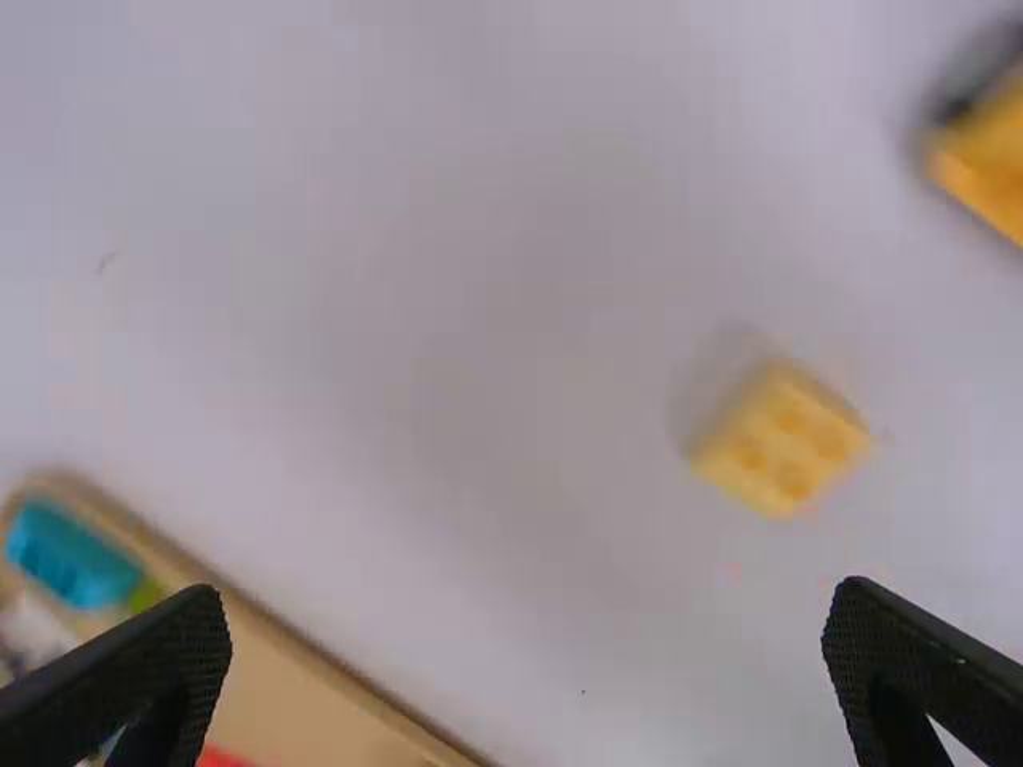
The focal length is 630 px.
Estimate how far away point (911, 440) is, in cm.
19.5
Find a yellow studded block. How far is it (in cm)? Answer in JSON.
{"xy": [787, 438], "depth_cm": 18.4}
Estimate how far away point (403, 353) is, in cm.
22.5
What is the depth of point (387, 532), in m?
0.264
